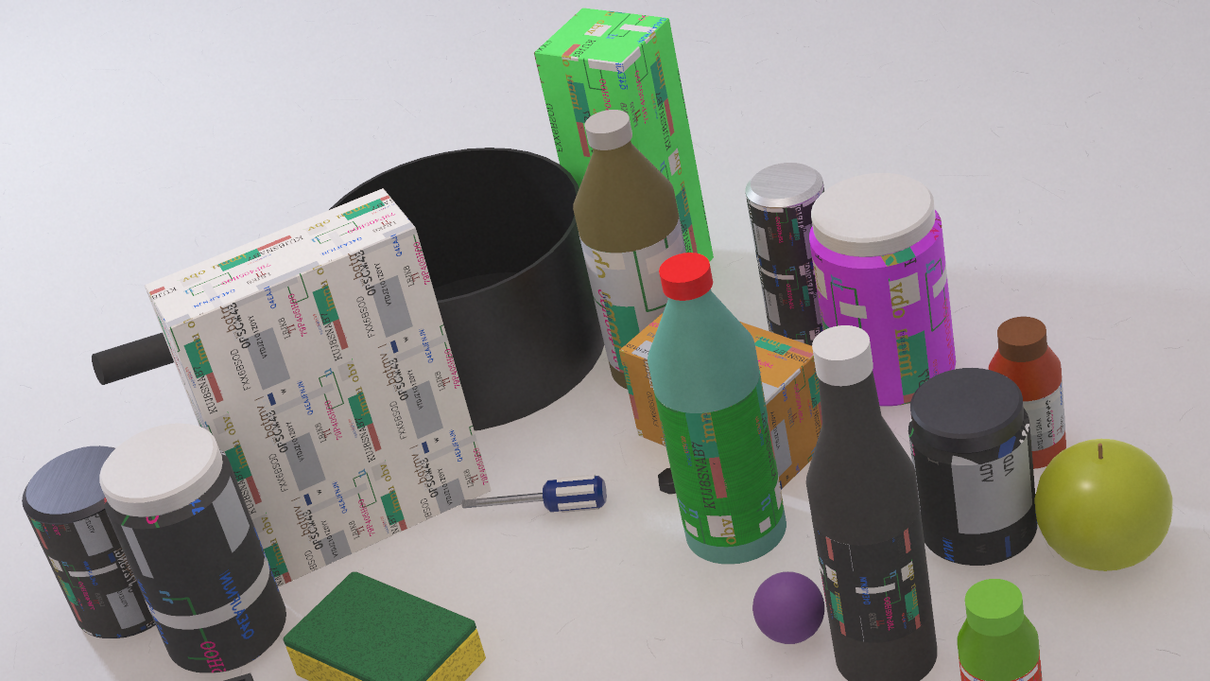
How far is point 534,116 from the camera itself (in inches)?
70.02

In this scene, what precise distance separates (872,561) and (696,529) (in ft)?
0.611

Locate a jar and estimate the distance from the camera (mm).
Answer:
(973,466), 1177 mm

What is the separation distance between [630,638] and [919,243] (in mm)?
314

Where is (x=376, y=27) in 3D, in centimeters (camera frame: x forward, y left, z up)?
(197.8, 22.4, 30.6)

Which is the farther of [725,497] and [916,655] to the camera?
[725,497]

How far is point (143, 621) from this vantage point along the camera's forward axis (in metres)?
1.317

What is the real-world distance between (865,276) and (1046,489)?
0.636 feet

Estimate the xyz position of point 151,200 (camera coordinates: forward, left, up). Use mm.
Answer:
(1786, 401, 124)

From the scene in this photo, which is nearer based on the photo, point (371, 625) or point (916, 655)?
point (916, 655)

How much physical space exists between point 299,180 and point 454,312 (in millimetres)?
446

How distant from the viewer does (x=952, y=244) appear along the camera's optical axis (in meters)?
1.507

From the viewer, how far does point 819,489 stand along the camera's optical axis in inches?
43.08

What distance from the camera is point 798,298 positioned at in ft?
4.579

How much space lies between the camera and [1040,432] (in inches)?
50.20

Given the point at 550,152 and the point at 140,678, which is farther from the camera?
the point at 550,152

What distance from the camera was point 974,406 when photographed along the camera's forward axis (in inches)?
46.76

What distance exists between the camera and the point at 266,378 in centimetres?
125.4

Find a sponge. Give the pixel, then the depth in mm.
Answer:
(382, 637), 1231 mm
